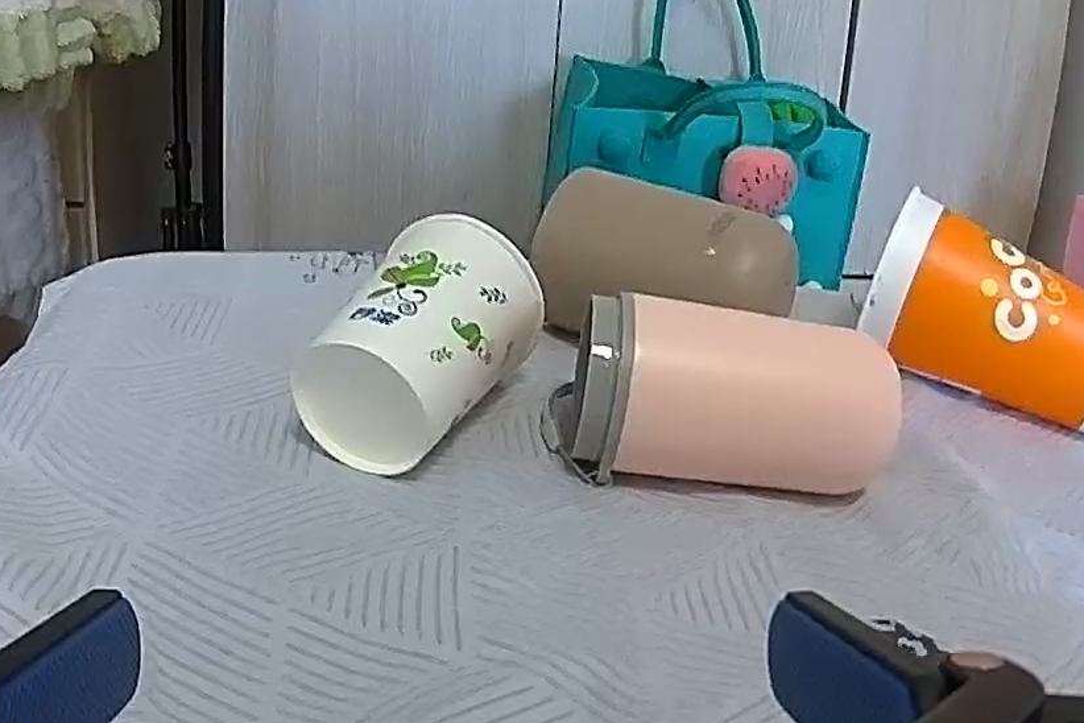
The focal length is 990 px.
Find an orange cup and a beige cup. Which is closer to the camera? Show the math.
Orange cup: at (962, 309), depth ≈ 40.8 cm
Beige cup: at (449, 309), depth ≈ 33.5 cm
Comparison: 33.5 < 40.8
Answer: beige cup
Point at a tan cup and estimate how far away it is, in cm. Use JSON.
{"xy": [611, 231], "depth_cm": 41.5}
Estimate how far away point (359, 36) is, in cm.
97.1
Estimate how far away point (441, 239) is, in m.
0.358
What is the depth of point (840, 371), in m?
0.324
